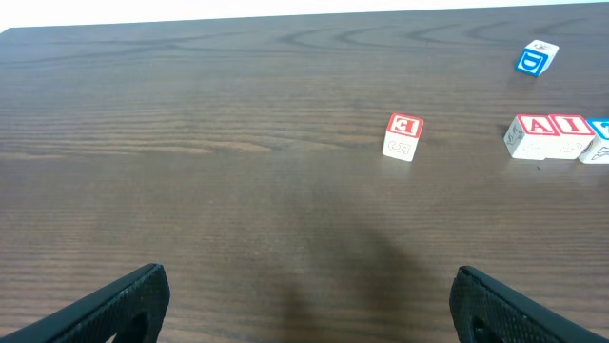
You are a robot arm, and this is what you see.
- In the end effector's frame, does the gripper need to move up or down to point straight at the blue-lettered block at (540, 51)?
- It's up in the gripper's frame.
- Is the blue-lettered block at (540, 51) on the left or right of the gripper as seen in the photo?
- Looks like right.
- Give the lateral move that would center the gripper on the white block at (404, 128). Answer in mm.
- Should be 91 millimetres to the right.
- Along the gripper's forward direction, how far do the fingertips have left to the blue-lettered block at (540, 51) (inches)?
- Around 13.0 inches to go.
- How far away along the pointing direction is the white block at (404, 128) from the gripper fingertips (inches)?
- Approx. 8.1 inches.
